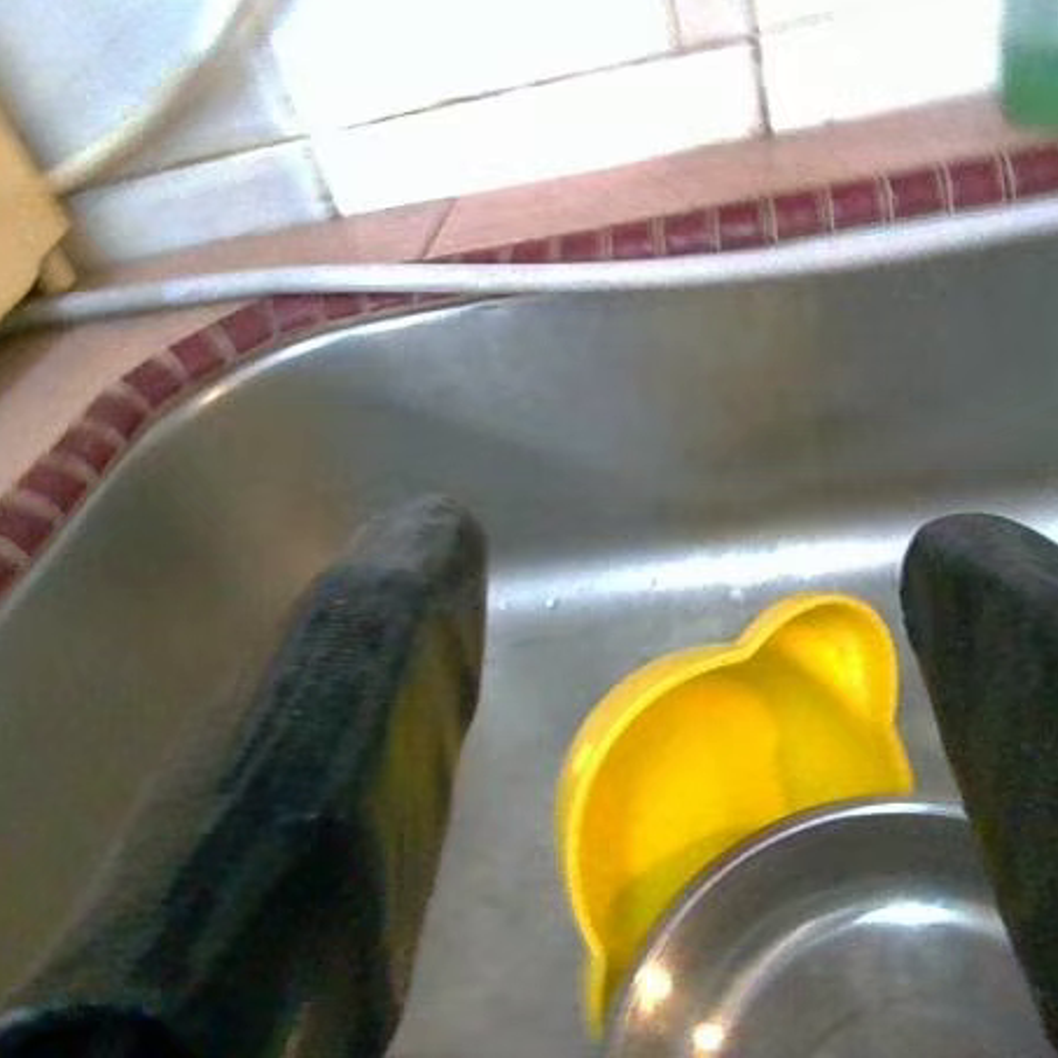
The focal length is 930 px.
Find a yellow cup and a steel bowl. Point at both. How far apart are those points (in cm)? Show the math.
Yellow cup: at (715, 743), depth ≈ 28.9 cm
Steel bowl: at (844, 954), depth ≈ 26.6 cm
Gap in the image plane ≈ 6.5 cm
Depth gap = 28.9 − 26.6 = 2.3 cm
Distance = √(gap in the image plane² + depth gap²) = √(6.5² + 2.3²) = 6.9 cm
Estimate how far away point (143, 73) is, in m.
0.377
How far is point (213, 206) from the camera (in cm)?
40.8
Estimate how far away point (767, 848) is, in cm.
26.1
